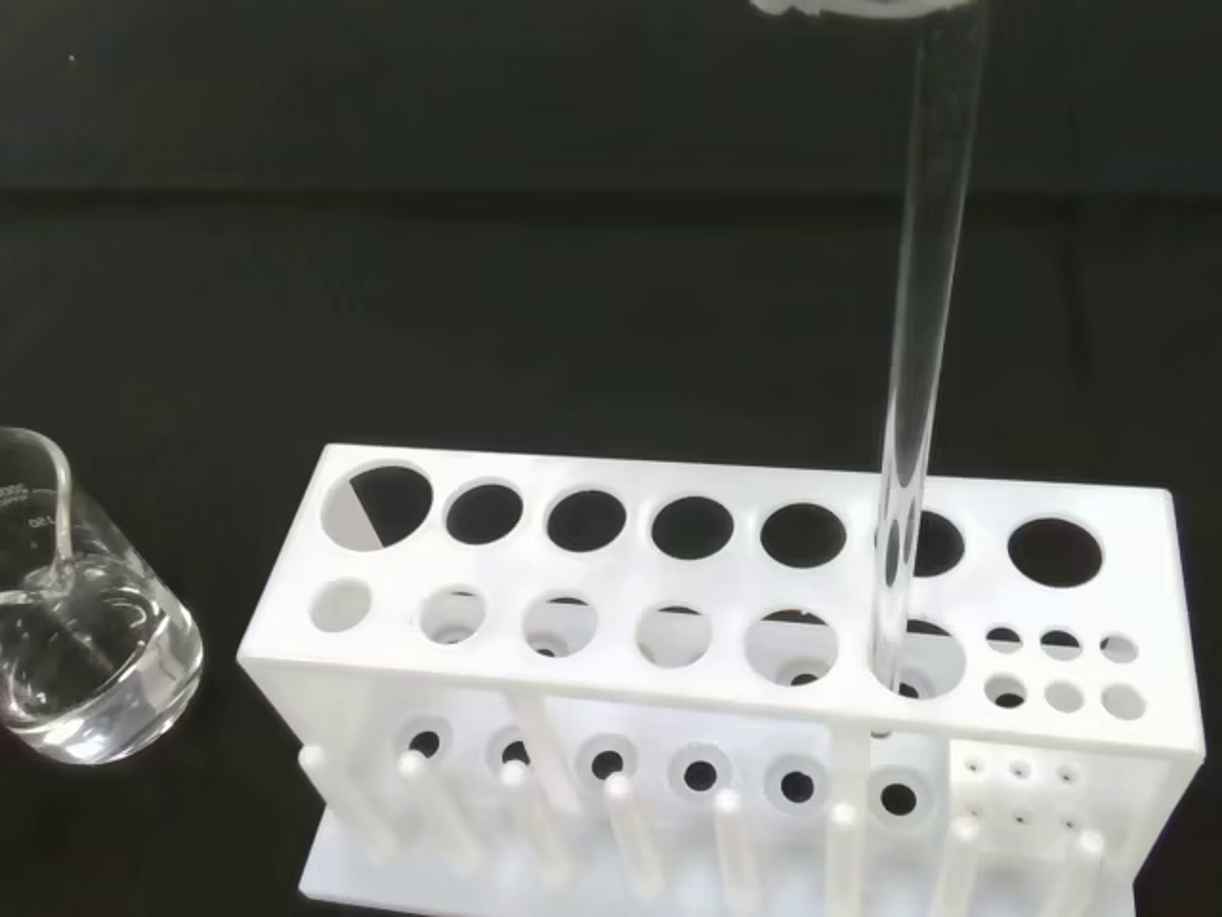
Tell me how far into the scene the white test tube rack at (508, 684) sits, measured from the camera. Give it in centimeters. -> 28.5
